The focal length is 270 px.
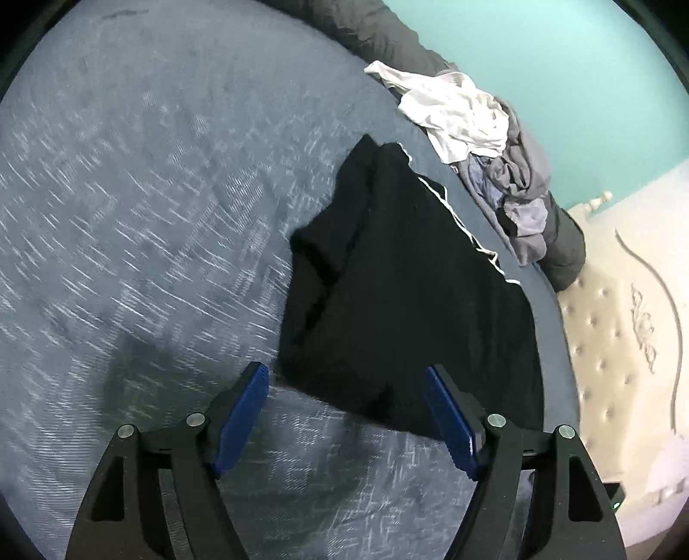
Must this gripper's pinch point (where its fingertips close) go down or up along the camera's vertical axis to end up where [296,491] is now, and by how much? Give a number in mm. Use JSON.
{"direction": "down", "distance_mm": 69}

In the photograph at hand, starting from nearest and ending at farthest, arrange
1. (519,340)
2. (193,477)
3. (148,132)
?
(193,477), (148,132), (519,340)

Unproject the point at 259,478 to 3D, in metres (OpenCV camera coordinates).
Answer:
(-0.042, 0.089, 0.102)

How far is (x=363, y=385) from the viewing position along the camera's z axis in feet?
0.46

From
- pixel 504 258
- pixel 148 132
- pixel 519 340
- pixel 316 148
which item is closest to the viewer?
pixel 148 132

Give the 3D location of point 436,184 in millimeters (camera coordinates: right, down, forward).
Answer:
(122, -150, 326)

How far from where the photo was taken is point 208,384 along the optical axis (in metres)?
0.10

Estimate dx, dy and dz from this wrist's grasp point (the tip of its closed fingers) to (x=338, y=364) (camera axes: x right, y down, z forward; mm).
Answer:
(-4, 1, 1)

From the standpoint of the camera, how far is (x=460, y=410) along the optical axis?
0.251 feet

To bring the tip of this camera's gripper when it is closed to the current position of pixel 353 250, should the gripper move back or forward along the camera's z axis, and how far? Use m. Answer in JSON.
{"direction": "forward", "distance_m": 0.029}

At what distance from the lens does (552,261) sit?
0.82 meters

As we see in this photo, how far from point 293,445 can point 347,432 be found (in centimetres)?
3.7

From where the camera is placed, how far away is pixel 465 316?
250 millimetres

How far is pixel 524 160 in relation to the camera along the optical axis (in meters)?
0.53

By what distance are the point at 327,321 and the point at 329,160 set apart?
0.16m

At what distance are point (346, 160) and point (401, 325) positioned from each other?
0.523ft

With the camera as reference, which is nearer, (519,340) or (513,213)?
(519,340)

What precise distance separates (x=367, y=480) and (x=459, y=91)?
0.74 meters

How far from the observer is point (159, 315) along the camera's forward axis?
0.315 feet

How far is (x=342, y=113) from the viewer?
278 millimetres

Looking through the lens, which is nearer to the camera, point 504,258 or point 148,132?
point 148,132

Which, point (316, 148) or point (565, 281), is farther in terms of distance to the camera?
point (565, 281)

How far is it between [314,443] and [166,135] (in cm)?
20.6

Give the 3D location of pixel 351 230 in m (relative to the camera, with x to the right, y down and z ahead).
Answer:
(0.003, -0.041, 0.167)

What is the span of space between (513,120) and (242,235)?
76.3 centimetres

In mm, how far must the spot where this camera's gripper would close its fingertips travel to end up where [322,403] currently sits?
30

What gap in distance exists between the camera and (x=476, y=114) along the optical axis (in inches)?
19.60
